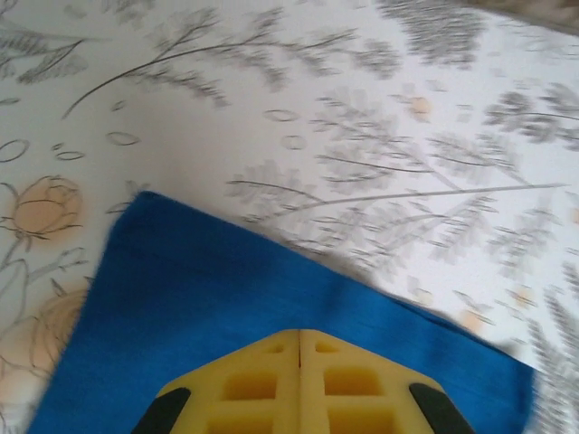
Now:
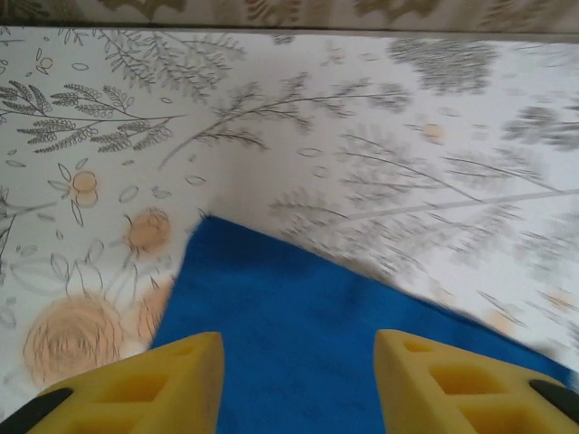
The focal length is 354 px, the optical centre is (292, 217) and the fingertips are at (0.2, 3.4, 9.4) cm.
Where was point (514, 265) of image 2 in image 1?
[487, 261]
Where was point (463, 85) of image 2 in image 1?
[451, 56]
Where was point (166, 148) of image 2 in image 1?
[76, 87]
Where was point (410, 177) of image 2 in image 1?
[394, 158]
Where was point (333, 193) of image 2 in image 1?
[308, 171]
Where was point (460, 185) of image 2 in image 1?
[443, 171]
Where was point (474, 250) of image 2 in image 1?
[452, 244]
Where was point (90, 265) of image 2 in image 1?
out of view
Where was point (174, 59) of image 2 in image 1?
out of view
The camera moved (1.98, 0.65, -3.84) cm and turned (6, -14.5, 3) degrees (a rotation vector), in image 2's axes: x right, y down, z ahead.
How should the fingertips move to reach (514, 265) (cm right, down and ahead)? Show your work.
In image 1: (487, 261)
Lens distortion: small
Corrected for the turn = (487, 261) rotated by (-6, 14.5, -3) degrees = (636, 297)
Disparity in x = 636 - 514 = 122 px
Pixels from centre = 636 - 292 = 344 px
Depth = (focal length * move right - pixels from centre * move ahead) / disparity = (354 * 1.98 - 344 * (-3.84)) / 122 = (700.92 - (-1320.96)) / 122 = 2021.88 / 122 = 16.6 cm
Right of the camera = (x - centre x) * depth / focal length = (514 - 292) * 16.6 / 354 = 10.4 cm
Down from the camera = (y - centre y) * depth / focal length = (265 - 217) * 16.6 / 354 = 2.3 cm
From the fingertips = (right, down, depth) - fingertips = (10.4, 2.3, 16.6) - (0.2, 3.4, 9.4) = (10.2, -1.1, 7.2) cm
Is that point where the fingertips would close? no
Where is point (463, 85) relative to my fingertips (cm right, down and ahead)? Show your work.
In image 1: (451, 56)
Lens distortion: small
Corrected for the turn = (451, 56) rotated by (-6, 14.5, -3) degrees = (555, 66)
Disparity in x = 555 - 463 = 92 px
Pixels from centre = 555 - 292 = 263 px
Depth = (focal length * move right - pixels from centre * move ahead) / disparity = (354 * 1.98 - 263 * (-3.84)) / 92 = (700.92 - (-1009.92)) / 92 = 1710.84 / 92 = 18.6 cm
Right of the camera = (x - centre x) * depth / focal length = (463 - 292) * 18.6 / 354 = 9.0 cm
Down from the camera = (y - centre y) * depth / focal length = (85 - 217) * 18.6 / 354 = -6.9 cm
From the fingertips = (right, down, depth) - fingertips = (9.0, -6.9, 18.6) - (0.2, 3.4, 9.4) = (8.8, -10.3, 9.2) cm
Is that point where the fingertips would close? no
